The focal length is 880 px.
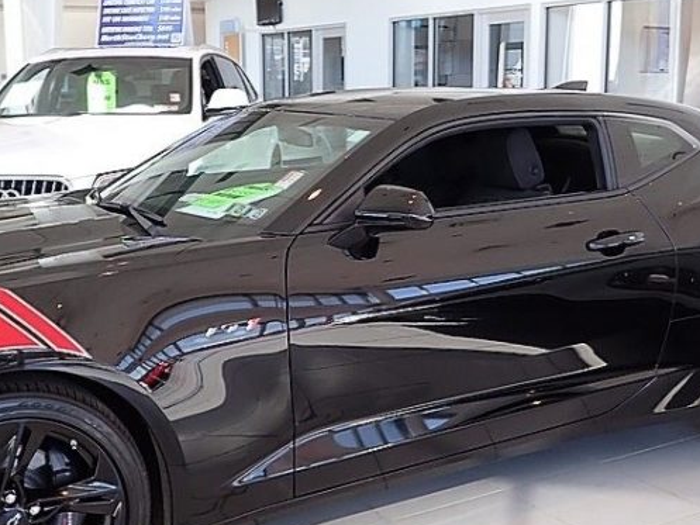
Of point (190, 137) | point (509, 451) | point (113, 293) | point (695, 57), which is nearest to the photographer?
point (113, 293)

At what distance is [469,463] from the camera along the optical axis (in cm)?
255

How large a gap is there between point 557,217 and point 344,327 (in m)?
0.78

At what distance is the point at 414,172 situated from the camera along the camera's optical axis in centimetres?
265

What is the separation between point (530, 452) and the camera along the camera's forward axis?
2673 millimetres

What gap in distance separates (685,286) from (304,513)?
1.35 m

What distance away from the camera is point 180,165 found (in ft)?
9.35

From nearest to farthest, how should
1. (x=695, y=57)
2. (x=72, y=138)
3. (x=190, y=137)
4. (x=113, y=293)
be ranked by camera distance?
(x=113, y=293)
(x=190, y=137)
(x=72, y=138)
(x=695, y=57)

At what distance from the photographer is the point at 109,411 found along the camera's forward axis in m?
1.99

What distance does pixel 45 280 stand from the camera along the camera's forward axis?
1.97 meters

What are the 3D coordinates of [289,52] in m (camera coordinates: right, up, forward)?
(-1.03, 3.57, 14.78)

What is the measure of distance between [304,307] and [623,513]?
1281 mm

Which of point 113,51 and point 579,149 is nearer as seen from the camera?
point 579,149

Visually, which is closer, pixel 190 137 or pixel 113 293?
pixel 113 293

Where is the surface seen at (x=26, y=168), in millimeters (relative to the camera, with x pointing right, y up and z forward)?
(-1593, 464, 4214)

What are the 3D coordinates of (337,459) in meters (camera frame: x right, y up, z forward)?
(-0.04, -0.50, 2.29)

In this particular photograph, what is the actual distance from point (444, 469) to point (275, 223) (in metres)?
0.84

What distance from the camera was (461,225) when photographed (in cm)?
246

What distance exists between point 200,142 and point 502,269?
114cm

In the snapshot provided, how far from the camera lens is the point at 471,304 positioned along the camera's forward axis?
2.42 metres

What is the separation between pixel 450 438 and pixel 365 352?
0.39 metres

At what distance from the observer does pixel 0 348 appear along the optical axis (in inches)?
71.9
